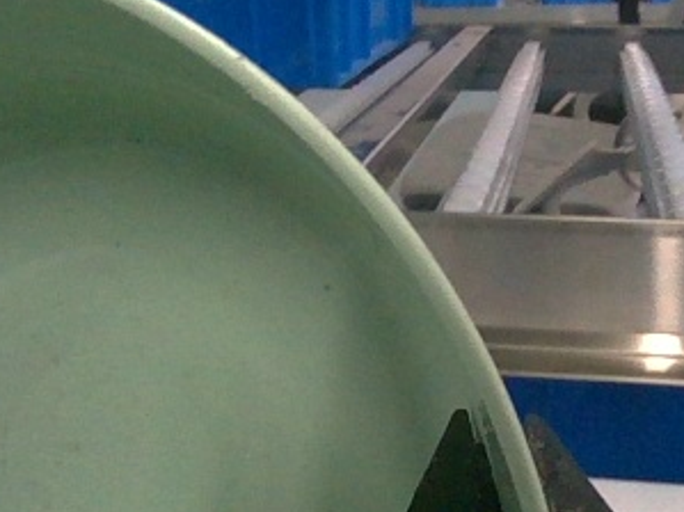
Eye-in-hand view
Does this frame include the pale green bowl? (yes/no)
Answer: Yes
Pixel (x=65, y=314): how much farther than pixel (x=394, y=245) (cm)? A rough figure will do. Reply in plain English.
Answer: Pixel (x=65, y=314) is more remote from the camera than pixel (x=394, y=245) by 5 cm.
How far apart, point to point, are pixel (x=447, y=40) and pixel (x=161, y=355) (cm)? A rough figure will do. Reply in plain English.
Answer: The vector from pixel (x=447, y=40) to pixel (x=161, y=355) has a length of 123 cm.
